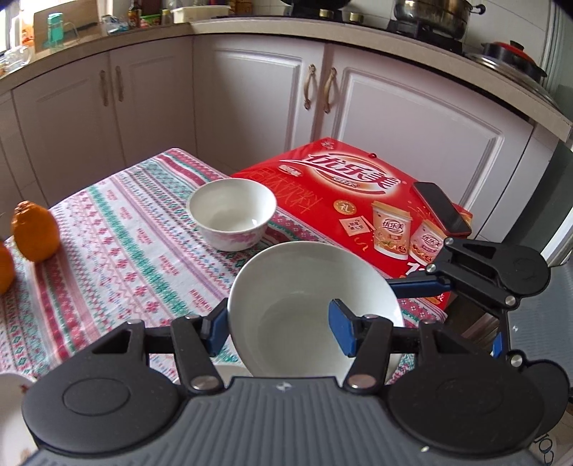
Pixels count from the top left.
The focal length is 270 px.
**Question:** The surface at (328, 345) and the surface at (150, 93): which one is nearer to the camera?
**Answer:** surface at (328, 345)

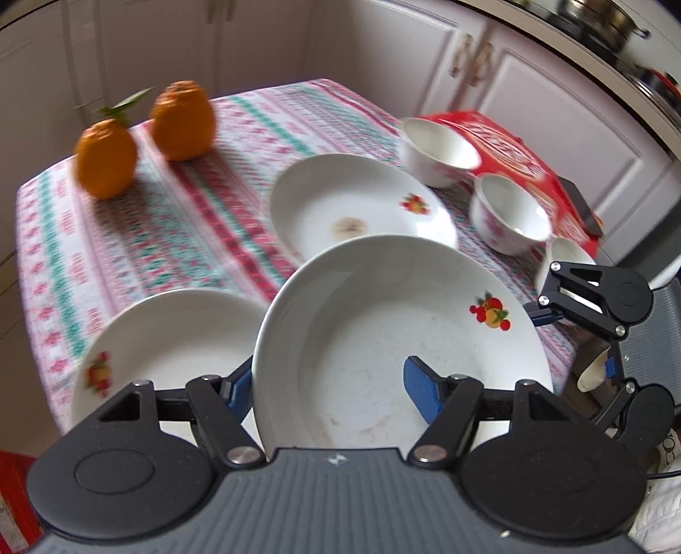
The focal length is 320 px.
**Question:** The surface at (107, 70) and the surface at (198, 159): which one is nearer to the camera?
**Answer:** surface at (198, 159)

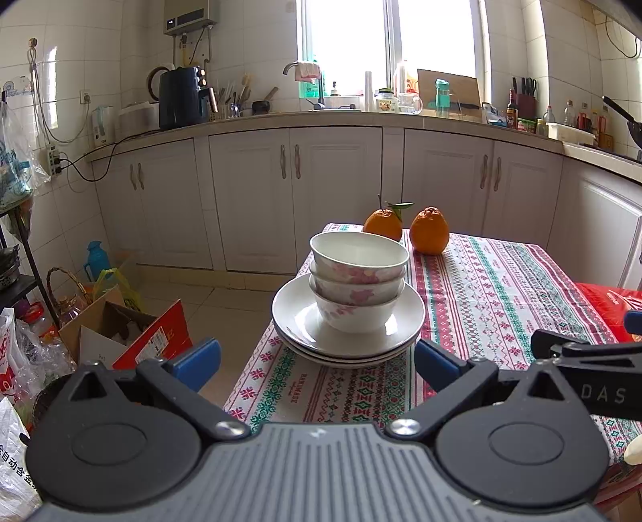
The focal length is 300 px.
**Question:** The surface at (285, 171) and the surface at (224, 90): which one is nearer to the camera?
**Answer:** surface at (285, 171)

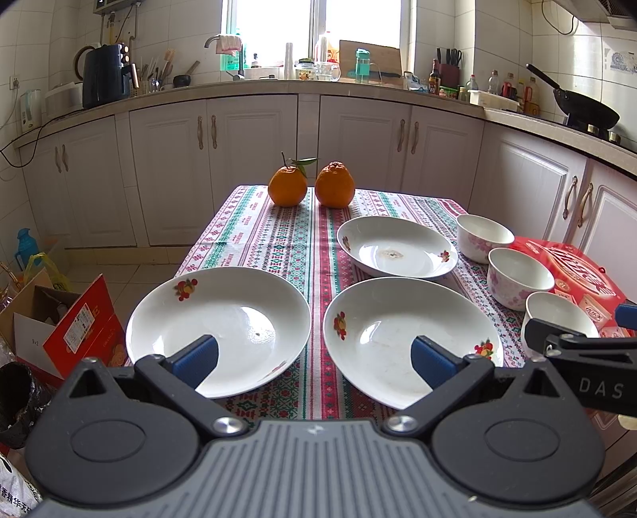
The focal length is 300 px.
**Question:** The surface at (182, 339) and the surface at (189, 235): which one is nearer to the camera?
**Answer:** surface at (182, 339)

